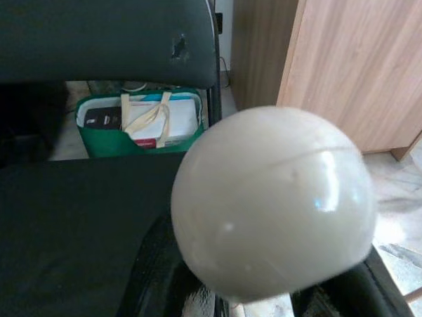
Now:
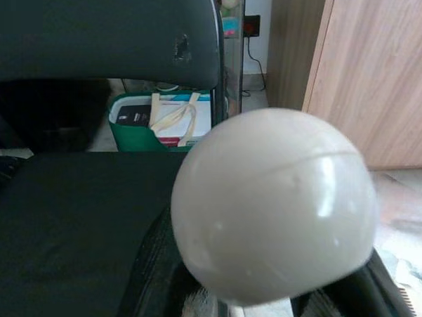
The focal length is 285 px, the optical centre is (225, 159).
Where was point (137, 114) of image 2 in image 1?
[107, 116]
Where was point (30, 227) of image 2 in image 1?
[16, 247]
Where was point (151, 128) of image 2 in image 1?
[124, 130]
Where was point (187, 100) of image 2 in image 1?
[159, 100]
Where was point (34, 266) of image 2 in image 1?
[30, 288]
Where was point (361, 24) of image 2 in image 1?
[330, 22]
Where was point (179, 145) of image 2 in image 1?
[157, 146]
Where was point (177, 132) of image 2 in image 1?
[152, 133]
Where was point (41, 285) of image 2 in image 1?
[42, 307]
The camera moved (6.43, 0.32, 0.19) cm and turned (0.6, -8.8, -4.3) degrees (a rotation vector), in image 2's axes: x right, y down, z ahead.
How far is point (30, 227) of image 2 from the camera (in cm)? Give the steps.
Same point in image 1: (16, 247)
Lens distortion: small
Corrected for the turn = (16, 247) rotated by (-0.6, 8.8, 4.3) degrees = (71, 229)
Parallax in x = 71 − 30 = 41 px
Pixels from centre = 71 − 225 = -154 px
Depth = (focal length × move right − pixels from centre × move ahead) ÷ parallax = (285 × 6.43 − (-154) × 0.19) ÷ 41 = (1832.55 − (-29.26)) ÷ 41 = 1861.81 ÷ 41 = 45.4 cm
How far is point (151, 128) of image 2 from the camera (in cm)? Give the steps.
Same point in image 1: (124, 130)
Lens distortion: small
Corrected for the turn = (124, 130) rotated by (-0.6, 8.8, 4.3) degrees = (173, 129)
Parallax in x = 173 − 151 = 22 px
Pixels from centre = 173 − 225 = -52 px
Depth = (focal length × move right − pixels from centre × move ahead) ÷ parallax = (285 × 6.43 − (-52) × 0.19) ÷ 22 = (1832.55 − (-9.88)) ÷ 22 = 1842.43 ÷ 22 = 83.7 cm
